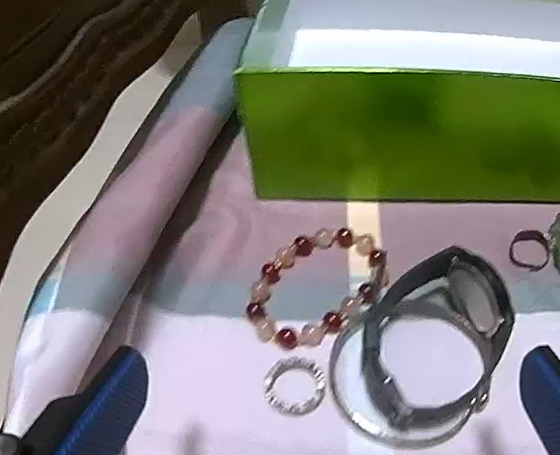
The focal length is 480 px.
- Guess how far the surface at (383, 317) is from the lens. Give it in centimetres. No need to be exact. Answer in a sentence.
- From where the picture was taken, the surface at (383, 317) is about 17 cm away.
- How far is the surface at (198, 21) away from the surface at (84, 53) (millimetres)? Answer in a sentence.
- The distance of the surface at (198, 21) from the surface at (84, 53) is about 122 mm.
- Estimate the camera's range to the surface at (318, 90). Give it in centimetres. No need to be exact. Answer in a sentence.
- In camera coordinates, the surface at (318, 90) has a depth of 18 cm.
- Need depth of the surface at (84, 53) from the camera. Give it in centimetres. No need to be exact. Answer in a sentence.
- The surface at (84, 53) has a depth from the camera of 17 cm.
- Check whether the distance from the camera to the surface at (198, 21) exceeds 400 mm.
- No.
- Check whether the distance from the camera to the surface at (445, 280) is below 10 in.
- Yes.
